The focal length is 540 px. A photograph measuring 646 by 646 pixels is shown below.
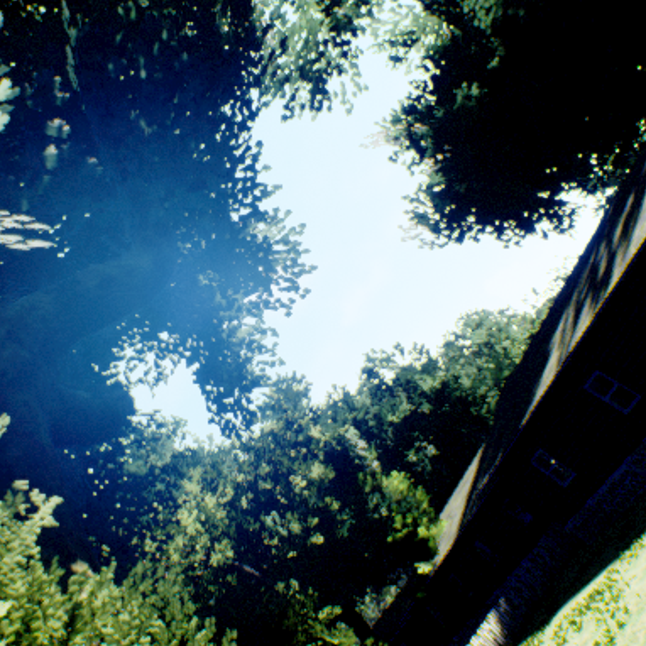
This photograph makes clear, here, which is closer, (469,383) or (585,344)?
(585,344)

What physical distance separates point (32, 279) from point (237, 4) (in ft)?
46.4

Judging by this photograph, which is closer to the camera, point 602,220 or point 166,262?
point 166,262

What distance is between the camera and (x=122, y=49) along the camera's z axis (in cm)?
1461

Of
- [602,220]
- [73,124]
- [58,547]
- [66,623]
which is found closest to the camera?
[66,623]

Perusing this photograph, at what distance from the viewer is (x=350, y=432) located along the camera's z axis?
45418 mm

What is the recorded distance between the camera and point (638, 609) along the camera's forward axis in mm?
13234

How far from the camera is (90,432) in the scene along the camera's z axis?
50.1 feet

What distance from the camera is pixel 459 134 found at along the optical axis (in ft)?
106

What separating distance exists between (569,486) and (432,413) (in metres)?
28.4

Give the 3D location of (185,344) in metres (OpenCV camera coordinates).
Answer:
(-7.15, 1.03, 26.95)

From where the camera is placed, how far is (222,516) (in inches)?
1649

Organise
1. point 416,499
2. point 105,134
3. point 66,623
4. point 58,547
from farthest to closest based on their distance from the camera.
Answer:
point 416,499 → point 105,134 → point 58,547 → point 66,623

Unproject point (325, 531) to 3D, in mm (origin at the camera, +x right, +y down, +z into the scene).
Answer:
(-172, 14042, 38294)

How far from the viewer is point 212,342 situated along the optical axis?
2603 cm

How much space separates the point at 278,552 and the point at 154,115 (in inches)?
1188

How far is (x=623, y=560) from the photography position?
709 inches

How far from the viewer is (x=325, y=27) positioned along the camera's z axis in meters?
21.3

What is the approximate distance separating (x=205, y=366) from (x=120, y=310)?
10202 millimetres

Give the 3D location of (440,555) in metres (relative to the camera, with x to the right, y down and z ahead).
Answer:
(7.38, 15.27, 38.75)

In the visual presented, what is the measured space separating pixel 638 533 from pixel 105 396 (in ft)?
55.7

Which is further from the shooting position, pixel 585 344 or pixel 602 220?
pixel 602 220

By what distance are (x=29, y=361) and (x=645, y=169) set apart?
21.1 metres
